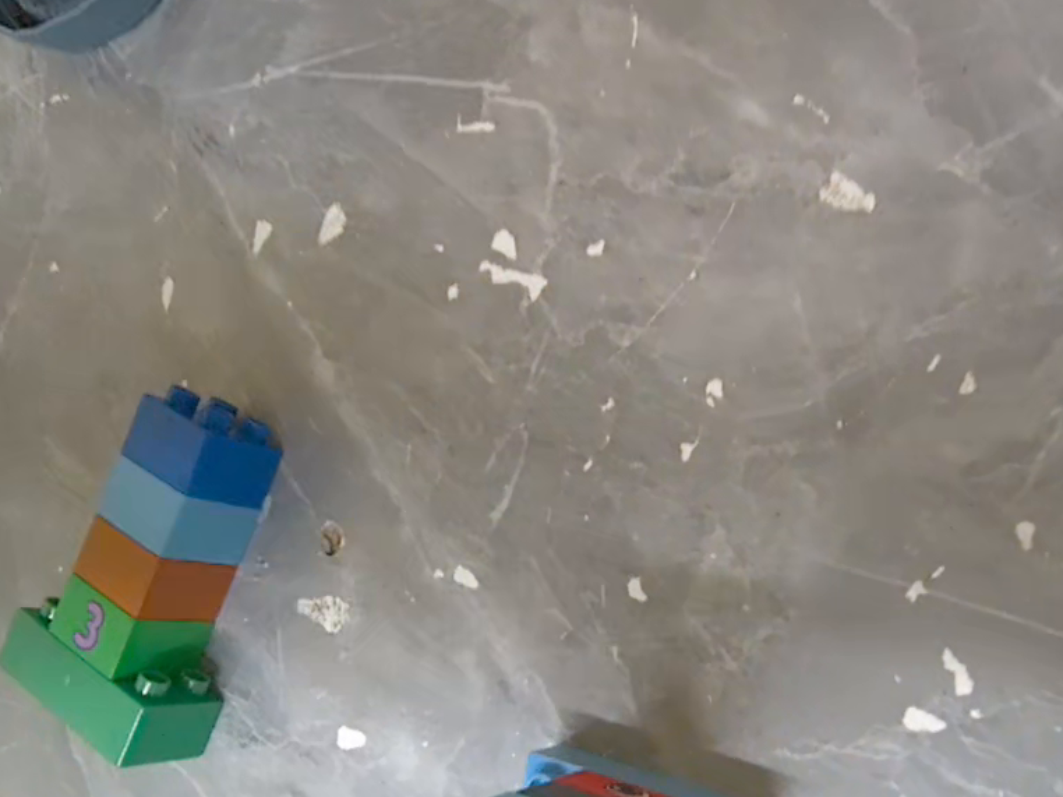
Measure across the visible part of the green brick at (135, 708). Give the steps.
Physical size ~ 7.0 cm
Edges: (0, 661), (211, 735)
Size in pixels = sqrt((211 - 0)**2 + (735 - 661)**2) = 224 px
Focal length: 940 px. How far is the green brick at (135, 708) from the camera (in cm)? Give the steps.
Depth = focal length * physical size / size in pixels = 940 * 7.0 / 224 = 29.4 cm
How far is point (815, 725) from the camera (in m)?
0.240
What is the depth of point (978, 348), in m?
0.236
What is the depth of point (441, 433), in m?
0.288
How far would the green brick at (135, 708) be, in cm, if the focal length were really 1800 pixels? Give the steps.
Depth = focal length * physical size / size in pixels = 1800 * 7.0 / 224 = 56.2 cm
